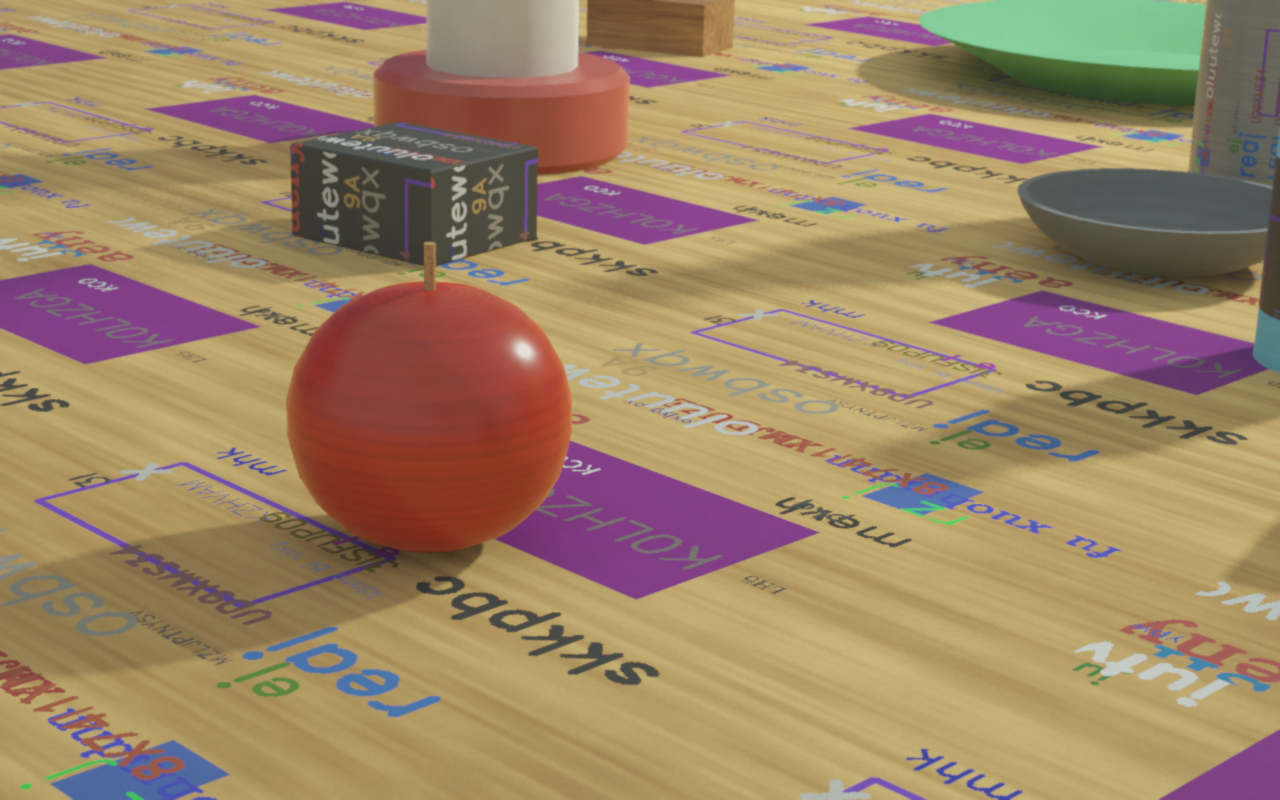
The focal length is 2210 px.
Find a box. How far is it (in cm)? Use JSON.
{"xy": [414, 192], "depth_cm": 71.5}
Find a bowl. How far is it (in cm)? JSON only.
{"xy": [1153, 210], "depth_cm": 78.6}
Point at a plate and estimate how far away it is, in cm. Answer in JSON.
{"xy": [1084, 40], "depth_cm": 117.8}
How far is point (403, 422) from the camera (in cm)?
45.5
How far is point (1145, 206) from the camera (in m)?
0.787
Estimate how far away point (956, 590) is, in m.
0.474
